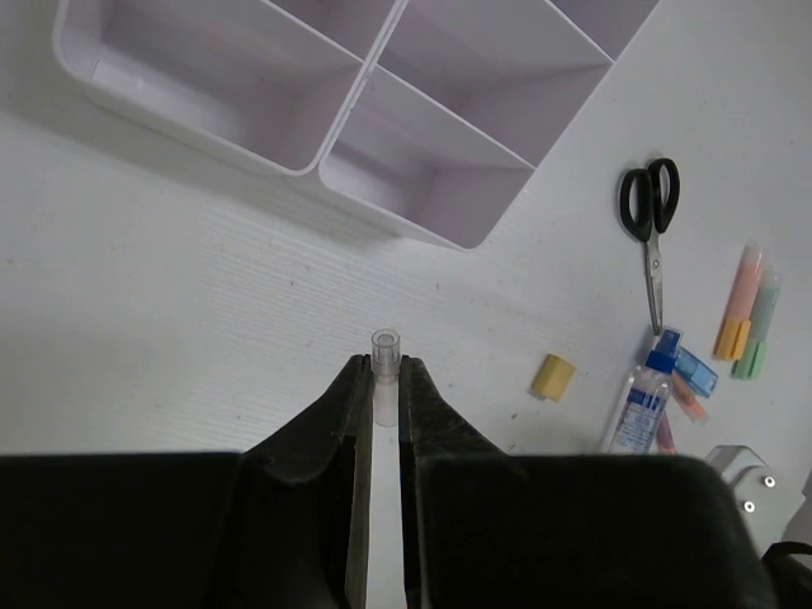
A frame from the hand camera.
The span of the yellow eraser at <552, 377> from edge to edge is 2.6 cm.
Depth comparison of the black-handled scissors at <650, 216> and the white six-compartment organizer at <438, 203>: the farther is the black-handled scissors.
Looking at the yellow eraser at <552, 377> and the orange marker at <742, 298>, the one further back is the orange marker.
